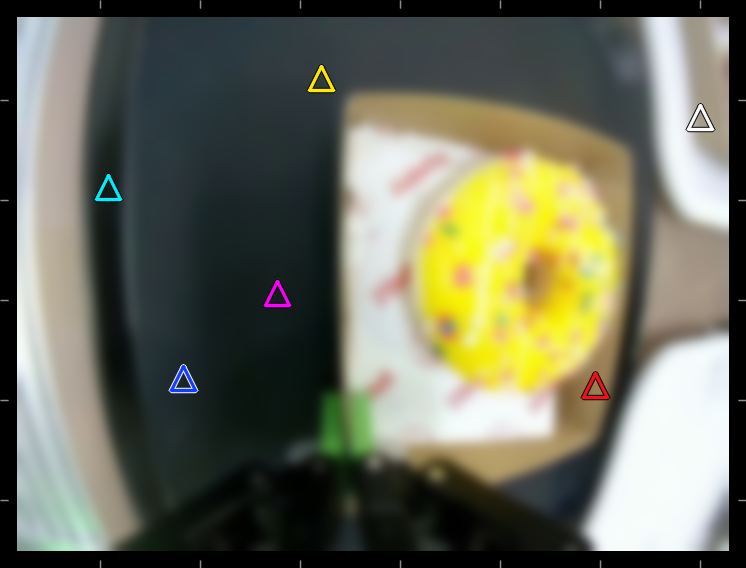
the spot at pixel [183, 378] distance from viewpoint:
145 millimetres
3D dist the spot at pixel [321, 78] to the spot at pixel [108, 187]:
88 millimetres
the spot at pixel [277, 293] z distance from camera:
147 millimetres
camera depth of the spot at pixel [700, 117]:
175 millimetres
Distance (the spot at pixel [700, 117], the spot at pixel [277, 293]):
262 millimetres
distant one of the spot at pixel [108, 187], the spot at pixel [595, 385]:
the spot at pixel [595, 385]
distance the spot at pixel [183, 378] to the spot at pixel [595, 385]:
181 millimetres
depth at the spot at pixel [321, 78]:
133 millimetres
